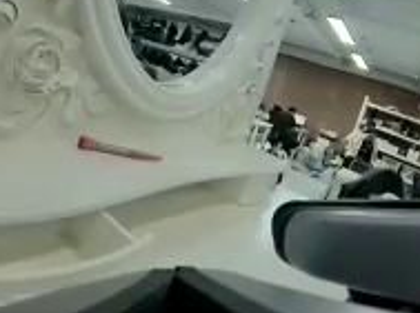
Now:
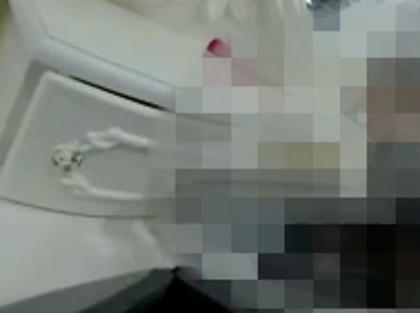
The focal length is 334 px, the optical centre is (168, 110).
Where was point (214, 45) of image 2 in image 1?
[82, 141]
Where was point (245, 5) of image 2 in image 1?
[99, 100]
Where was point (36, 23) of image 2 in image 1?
out of view
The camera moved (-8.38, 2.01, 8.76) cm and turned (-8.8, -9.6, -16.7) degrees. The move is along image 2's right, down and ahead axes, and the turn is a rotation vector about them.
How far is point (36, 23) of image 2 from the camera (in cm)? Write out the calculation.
In image 1: out of view, so can't triangulate
Estimated depth ≈ 14.5 cm
